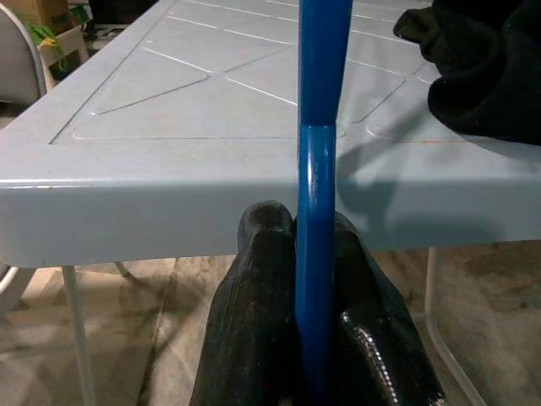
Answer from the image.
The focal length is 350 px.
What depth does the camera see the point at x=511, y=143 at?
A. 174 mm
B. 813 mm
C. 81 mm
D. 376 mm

A.

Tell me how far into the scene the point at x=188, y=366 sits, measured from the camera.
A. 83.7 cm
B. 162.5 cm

A.

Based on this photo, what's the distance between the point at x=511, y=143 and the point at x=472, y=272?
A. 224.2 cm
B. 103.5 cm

B.

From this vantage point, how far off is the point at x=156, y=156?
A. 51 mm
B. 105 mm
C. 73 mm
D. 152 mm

D.

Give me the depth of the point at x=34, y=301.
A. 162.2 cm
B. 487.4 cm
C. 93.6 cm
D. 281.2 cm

C.

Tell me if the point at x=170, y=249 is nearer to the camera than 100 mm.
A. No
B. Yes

A.

